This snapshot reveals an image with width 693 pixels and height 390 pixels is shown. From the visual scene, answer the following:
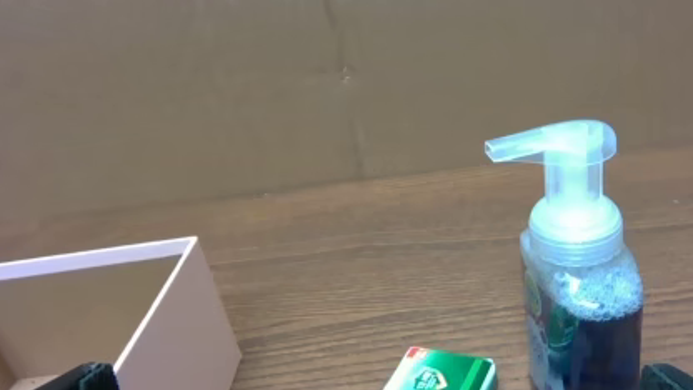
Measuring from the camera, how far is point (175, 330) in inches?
12.10

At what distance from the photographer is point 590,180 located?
224 mm

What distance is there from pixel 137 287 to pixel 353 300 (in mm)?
161

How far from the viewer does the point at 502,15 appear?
535 millimetres

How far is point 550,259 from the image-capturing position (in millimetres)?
237

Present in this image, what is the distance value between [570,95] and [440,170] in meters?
0.161

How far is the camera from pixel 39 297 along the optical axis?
1.274 feet

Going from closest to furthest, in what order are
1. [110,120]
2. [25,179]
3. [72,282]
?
[72,282], [110,120], [25,179]

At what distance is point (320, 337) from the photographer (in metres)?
0.400

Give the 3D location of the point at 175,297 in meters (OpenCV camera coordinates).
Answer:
(-0.097, 0.059, 0.313)

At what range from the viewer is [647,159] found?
1.807 ft

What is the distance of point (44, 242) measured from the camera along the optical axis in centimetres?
66.2

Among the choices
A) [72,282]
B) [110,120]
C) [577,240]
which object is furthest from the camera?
[110,120]

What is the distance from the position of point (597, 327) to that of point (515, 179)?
351 millimetres

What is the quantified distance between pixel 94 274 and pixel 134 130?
1.063 feet

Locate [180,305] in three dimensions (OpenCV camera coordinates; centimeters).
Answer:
(-9.5, 6.4, 31.6)

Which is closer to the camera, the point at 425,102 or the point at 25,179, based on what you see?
the point at 425,102

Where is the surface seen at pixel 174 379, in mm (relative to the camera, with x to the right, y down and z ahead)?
(-94, 101, 298)

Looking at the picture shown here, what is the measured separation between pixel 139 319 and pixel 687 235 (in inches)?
16.75

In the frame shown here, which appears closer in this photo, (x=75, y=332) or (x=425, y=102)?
(x=75, y=332)

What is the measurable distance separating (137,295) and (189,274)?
71 millimetres

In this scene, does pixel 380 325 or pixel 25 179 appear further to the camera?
pixel 25 179

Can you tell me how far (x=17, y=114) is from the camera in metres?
0.674
